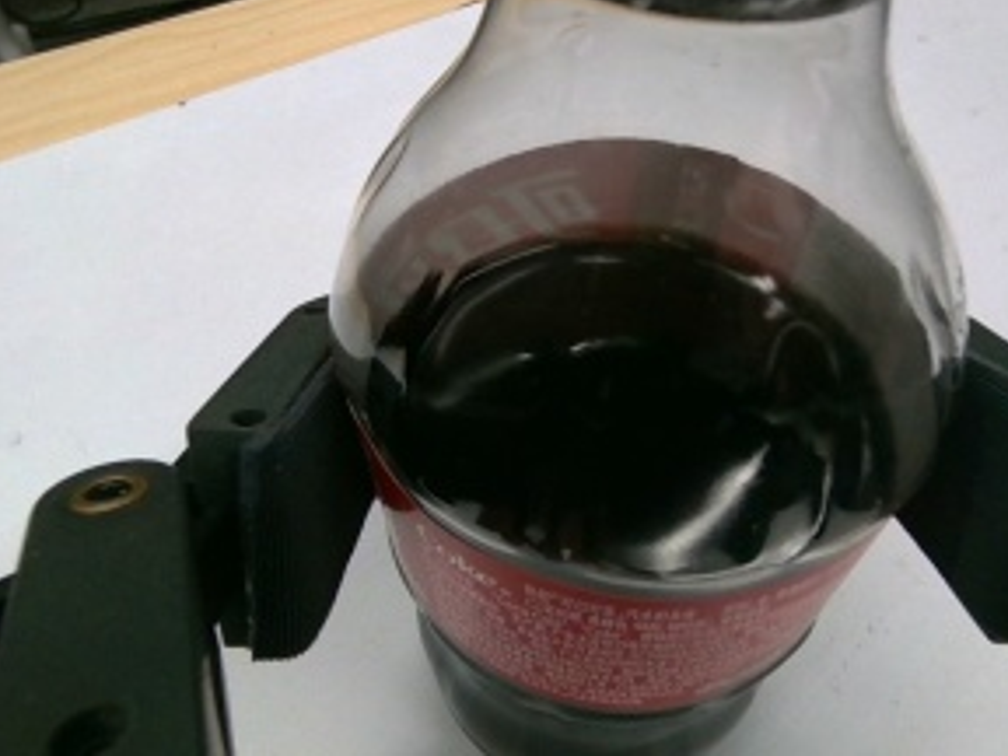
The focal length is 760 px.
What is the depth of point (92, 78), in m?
0.30
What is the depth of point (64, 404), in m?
0.18
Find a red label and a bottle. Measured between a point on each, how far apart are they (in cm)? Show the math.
Red label: pixel (610, 652), depth ≈ 7.5 cm
Bottle: pixel (645, 299), depth ≈ 6.3 cm
Difference in the image plane ≈ 3.4 cm
Depth difference = 7.5 − 6.3 = 1.2 cm
Straight-line distance = √(difference in the image plane² + depth difference²) = √(3.4² + 1.2²) = 3.6 cm
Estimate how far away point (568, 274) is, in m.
0.06
